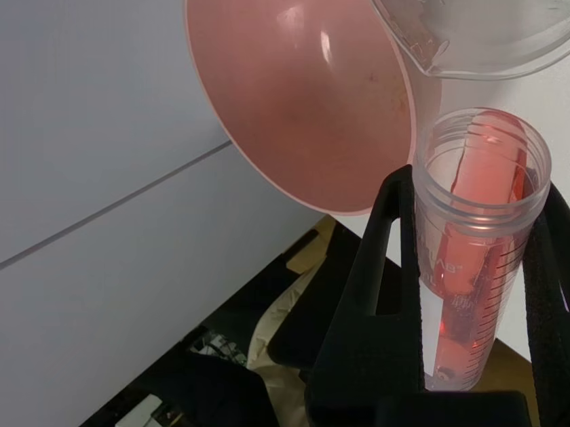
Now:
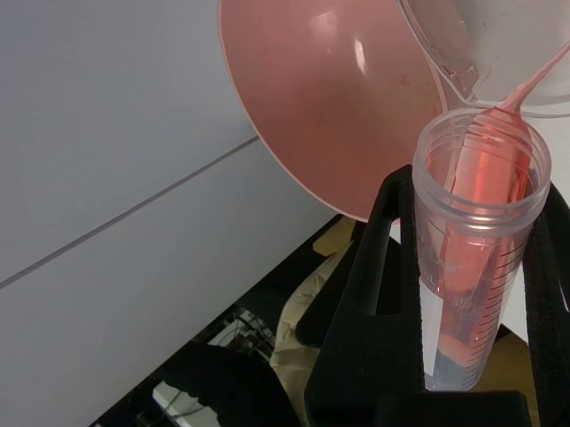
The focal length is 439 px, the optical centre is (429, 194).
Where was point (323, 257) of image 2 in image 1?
[297, 274]
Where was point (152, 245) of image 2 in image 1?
[117, 253]
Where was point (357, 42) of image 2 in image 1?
[324, 38]
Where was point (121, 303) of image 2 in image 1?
[83, 315]
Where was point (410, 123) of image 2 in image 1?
[378, 117]
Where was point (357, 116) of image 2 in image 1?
[327, 112]
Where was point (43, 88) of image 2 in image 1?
[0, 82]
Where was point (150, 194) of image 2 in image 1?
[116, 199]
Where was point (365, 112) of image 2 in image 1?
[334, 108]
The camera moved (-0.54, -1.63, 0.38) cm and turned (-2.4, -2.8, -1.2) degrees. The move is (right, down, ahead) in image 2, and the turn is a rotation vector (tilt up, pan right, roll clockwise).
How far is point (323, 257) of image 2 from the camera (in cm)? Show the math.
In image 1: (297, 274)
Lens distortion: small
Corrected for the turn = (297, 274) rotated by (2.4, 2.8, 1.2) degrees = (319, 252)
Disparity in y = 252 − 257 = -5 px, too small to triangulate
Estimated depth ≈ 107.0 cm
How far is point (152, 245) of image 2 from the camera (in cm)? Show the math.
In image 1: (117, 253)
Lens distortion: small
Corrected for the turn = (117, 253) rotated by (2.4, 2.8, 1.2) degrees = (149, 227)
Disparity in y = 227 − 245 = -18 px
Pixels from centre = 227 − 194 = 33 px
Depth = (focal length × move down − pixels from centre × move ahead) / disparity = (439 × (-1.63) − 33 × 0.38) / (-18) = (-715.57 − 12.54) / (-18) = -728.11 / (-18) = 40.5 cm
